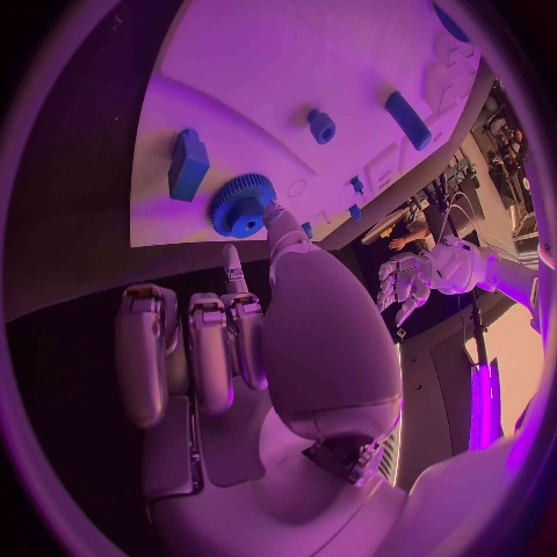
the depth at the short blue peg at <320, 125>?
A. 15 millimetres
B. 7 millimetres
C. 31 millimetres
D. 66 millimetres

D

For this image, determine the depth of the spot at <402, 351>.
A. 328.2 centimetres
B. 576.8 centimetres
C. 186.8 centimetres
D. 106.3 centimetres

C

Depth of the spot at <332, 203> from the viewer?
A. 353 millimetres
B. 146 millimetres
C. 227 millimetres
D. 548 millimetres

C

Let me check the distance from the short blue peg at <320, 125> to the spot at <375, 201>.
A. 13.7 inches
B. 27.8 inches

A

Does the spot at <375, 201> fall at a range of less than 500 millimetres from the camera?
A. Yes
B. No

A

